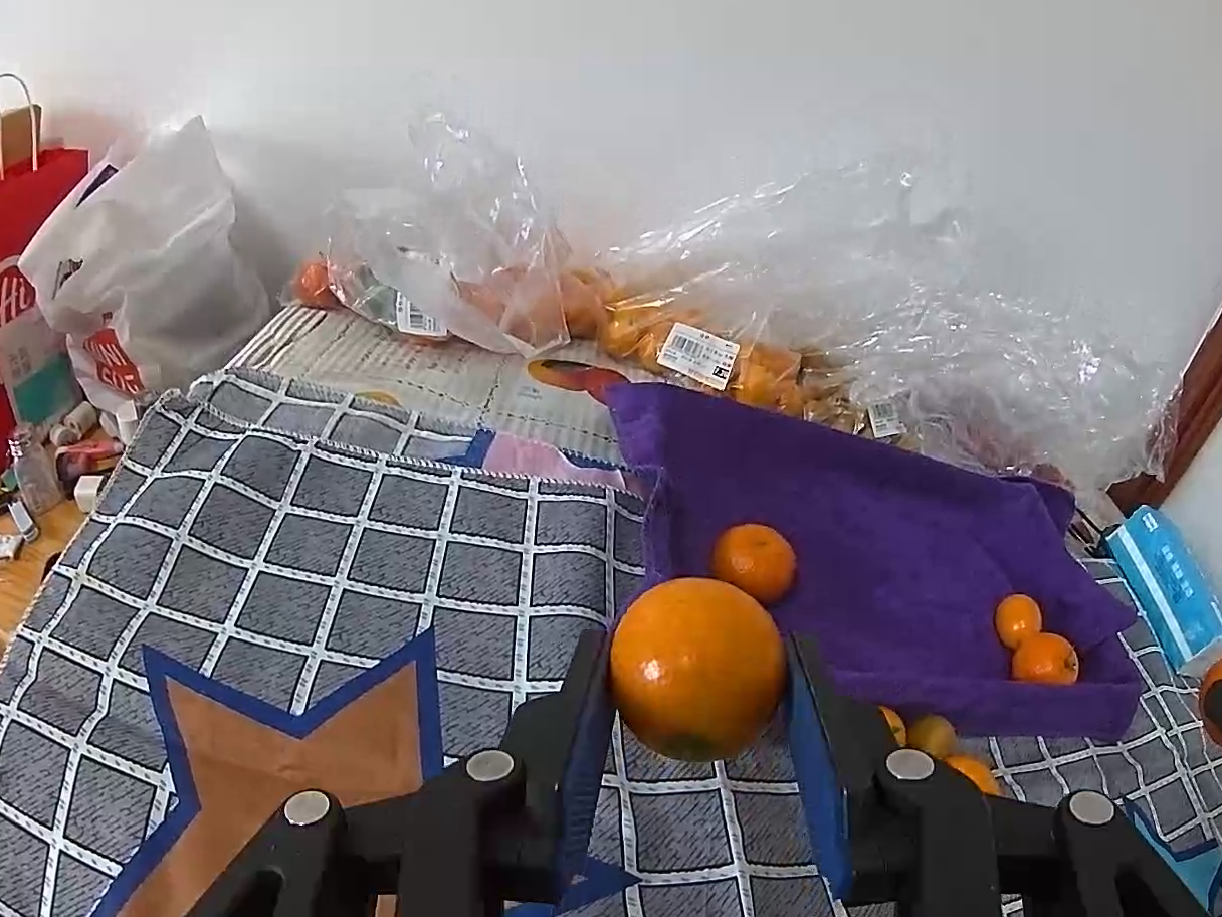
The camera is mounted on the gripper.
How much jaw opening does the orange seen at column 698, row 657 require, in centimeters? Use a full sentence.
A gripper closing on the orange seen at column 698, row 657 needs an opening of about 3.1 cm.
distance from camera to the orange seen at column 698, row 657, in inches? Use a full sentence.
Along the camera's viewing axis, the orange seen at column 698, row 657 is 3.9 in out.
